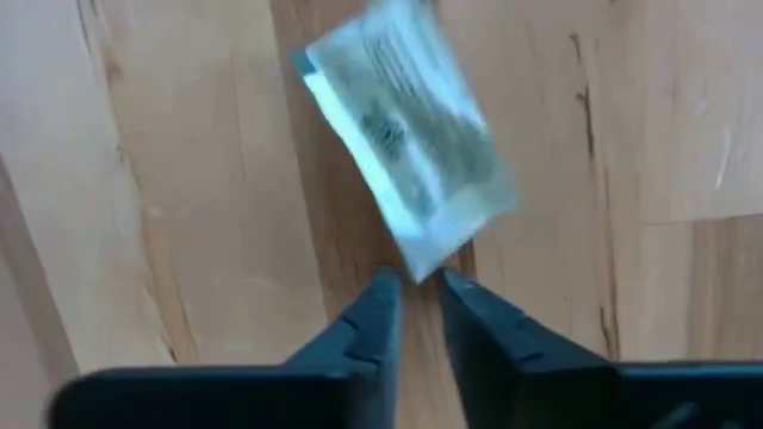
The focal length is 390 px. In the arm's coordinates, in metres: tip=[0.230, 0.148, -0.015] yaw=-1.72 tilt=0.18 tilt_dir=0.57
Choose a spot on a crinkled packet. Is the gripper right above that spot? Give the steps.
Crinkled packet: at (379, 72)
Going straight down, the gripper lands at: (424, 282)
Error right in the picture ≈ -0.011 m
Error up in the picture ≈ 0.056 m
Picture right, in the arm's axes = (cos(yaw), sin(yaw)) = (cos(-1.72), sin(-1.72)) = (-0.149, -0.989)
Picture up, in the arm's axes = (-sin(yaw), cos(yaw)) = (0.989, -0.149)
Move = error right × picture right + error up × picture up = -0.011 × (-0.149, -0.989) + 0.056 × (0.989, -0.149) = (0.057, 0.003) m
New position = tip + move = (0.230, 0.148) + (0.057, 0.003) = (0.287, 0.151) m
Distance to move = √(0.057² + 0.003²) = 0.057 m
Lined up (within 0.02 m)? 0.057 ≥ 0.02, so no
